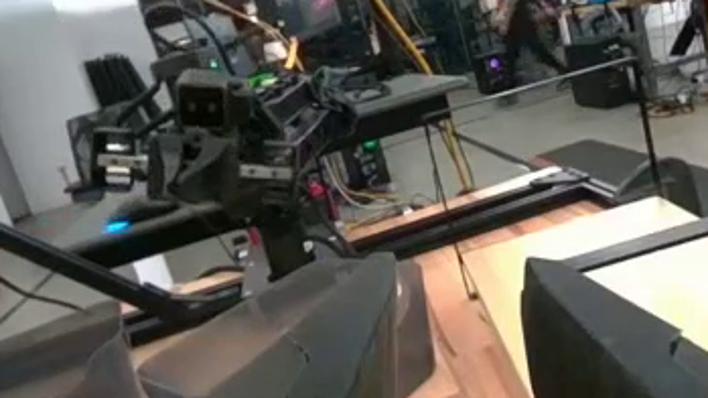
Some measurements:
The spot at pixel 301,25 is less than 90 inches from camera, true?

Yes

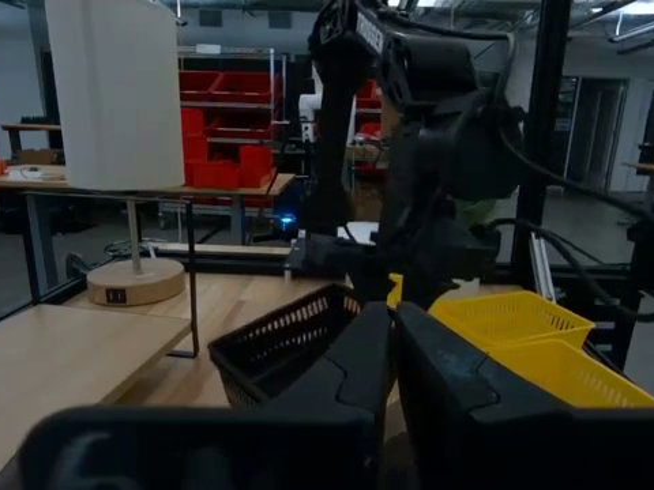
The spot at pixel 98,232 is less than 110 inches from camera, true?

No

